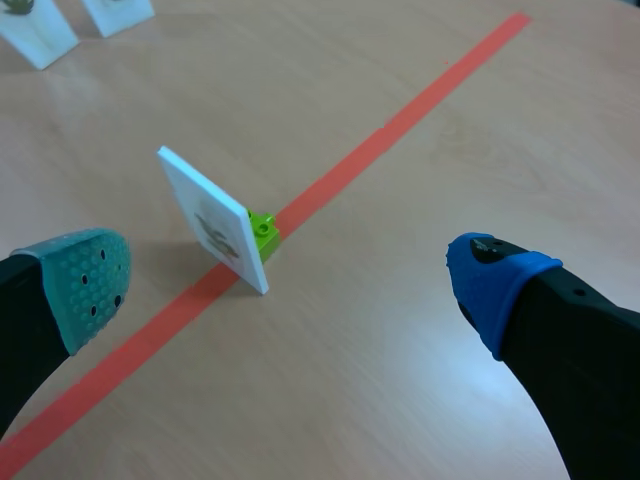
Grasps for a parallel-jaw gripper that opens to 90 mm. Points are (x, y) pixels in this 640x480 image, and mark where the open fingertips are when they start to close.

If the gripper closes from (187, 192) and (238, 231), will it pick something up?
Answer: No

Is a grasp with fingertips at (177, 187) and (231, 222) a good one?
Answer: No

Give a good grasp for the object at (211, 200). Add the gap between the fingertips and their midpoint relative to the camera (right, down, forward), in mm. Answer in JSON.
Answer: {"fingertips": [[182, 235], [239, 188]], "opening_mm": 42, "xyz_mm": [-66, -15, 226]}

